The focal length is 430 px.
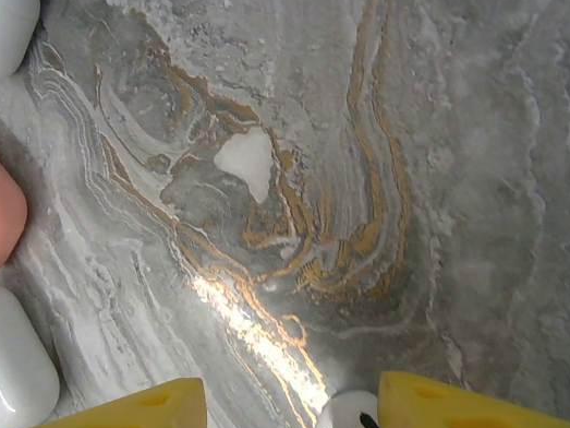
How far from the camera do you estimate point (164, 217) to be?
140 millimetres

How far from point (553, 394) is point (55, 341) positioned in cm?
16.6

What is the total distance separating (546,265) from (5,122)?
0.196m

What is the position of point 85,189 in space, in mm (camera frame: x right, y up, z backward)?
(-73, 9, -155)

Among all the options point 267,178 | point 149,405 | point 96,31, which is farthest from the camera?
point 96,31

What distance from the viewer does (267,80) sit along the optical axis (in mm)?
124

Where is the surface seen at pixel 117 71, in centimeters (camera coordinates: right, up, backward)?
(-5.8, 4.9, -14.8)

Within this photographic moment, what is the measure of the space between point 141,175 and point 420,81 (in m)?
0.092

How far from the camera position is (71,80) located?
0.158 m

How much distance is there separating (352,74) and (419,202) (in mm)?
38

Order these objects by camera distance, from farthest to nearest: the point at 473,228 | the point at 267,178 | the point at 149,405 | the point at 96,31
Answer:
the point at 96,31 > the point at 267,178 > the point at 473,228 > the point at 149,405

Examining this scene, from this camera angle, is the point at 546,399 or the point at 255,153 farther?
the point at 255,153

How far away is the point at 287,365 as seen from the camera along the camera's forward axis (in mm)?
121

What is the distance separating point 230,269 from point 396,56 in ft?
0.245

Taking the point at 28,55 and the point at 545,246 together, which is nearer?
the point at 545,246

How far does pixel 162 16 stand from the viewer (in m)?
0.140

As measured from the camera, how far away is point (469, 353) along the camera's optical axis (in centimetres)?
10.1

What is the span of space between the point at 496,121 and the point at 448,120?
0.011 m

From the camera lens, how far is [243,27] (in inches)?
5.00

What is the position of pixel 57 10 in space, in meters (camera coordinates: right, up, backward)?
(-0.085, 0.076, -0.161)

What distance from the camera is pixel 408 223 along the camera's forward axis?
0.351 ft

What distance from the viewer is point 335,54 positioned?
0.115 meters

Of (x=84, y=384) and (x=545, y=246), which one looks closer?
(x=545, y=246)
